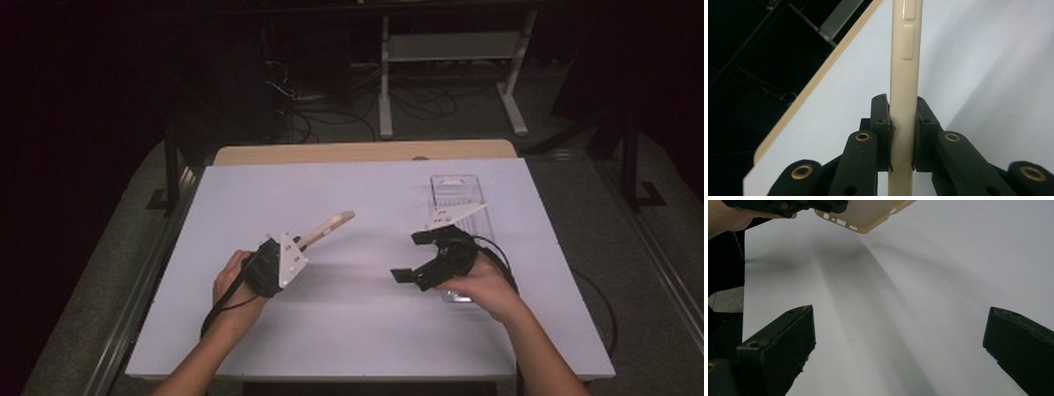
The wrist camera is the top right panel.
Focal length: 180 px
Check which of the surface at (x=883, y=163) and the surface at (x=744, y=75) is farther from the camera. The surface at (x=744, y=75)
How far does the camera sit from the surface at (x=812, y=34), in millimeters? 1417 mm
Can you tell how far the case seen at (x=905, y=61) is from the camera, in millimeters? 80 mm
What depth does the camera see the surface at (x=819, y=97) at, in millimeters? 364 mm
